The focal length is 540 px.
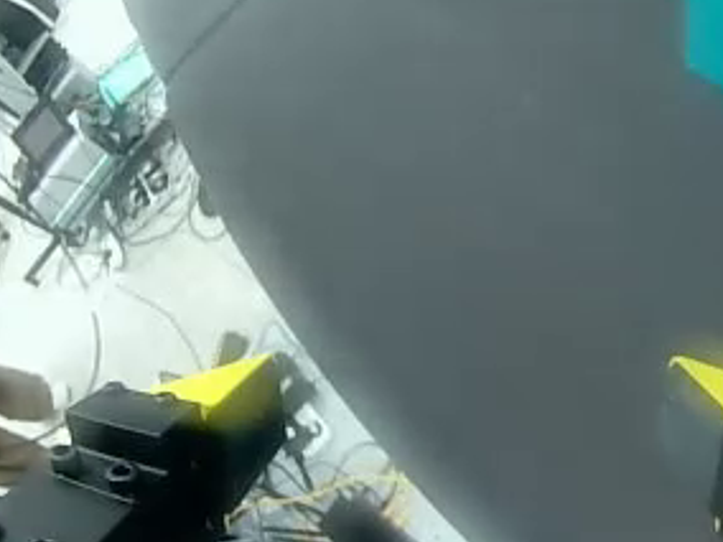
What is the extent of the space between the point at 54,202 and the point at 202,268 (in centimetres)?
81.7

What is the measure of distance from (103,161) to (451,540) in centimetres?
179.5

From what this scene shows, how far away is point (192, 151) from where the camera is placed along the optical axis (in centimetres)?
65.3

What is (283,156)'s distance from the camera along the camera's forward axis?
0.564 m

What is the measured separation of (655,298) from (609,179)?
10.4 cm

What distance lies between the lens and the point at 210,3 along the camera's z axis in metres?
0.775

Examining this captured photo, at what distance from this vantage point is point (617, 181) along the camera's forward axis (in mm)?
377

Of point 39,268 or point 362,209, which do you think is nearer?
point 362,209

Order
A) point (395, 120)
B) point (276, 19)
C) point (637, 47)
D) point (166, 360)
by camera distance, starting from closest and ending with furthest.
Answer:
point (637, 47) < point (395, 120) < point (276, 19) < point (166, 360)

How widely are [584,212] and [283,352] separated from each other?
101.5cm

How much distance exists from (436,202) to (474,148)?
0.058 m

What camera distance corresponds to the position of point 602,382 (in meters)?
0.344

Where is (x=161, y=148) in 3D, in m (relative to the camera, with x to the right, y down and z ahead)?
(-0.822, -0.451, 2.032)

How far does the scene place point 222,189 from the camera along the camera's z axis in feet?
1.955

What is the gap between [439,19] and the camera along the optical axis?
0.521m

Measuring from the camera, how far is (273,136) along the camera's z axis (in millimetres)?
582

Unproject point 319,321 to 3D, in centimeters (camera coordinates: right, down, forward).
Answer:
(-3.8, 4.5, 47.6)

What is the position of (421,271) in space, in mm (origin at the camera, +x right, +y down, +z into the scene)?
(49, 0, 441)

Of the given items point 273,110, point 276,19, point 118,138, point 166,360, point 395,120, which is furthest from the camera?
point 118,138

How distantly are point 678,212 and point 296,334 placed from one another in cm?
33.7

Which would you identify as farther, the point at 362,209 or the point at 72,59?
the point at 72,59

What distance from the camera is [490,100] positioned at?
458 mm
